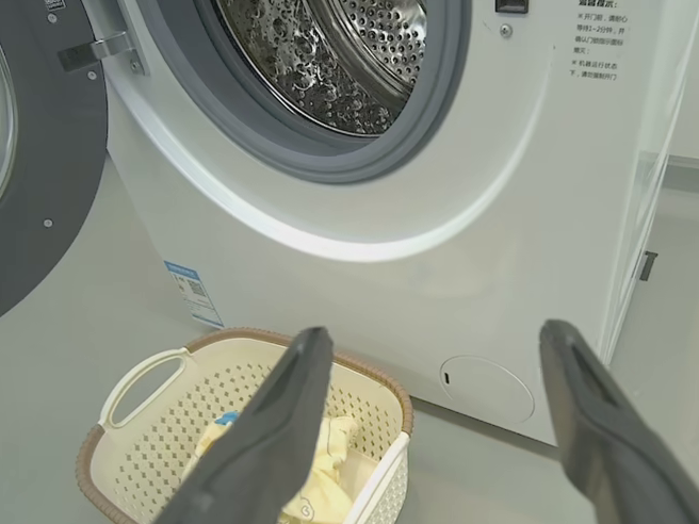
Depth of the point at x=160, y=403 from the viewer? The estimated depth of the point at x=160, y=403 from the camera is 57.6 cm.
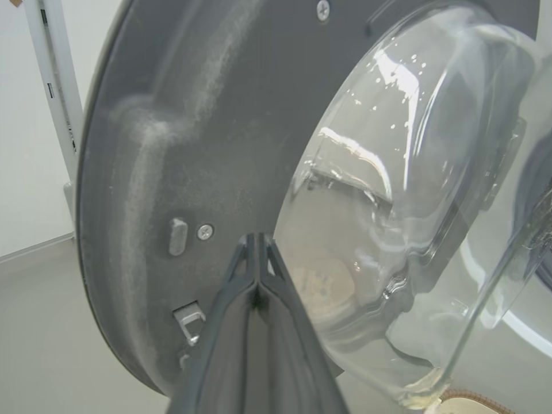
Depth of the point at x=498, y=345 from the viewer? The estimated depth of the point at x=498, y=345 from the camera is 45.4 cm.
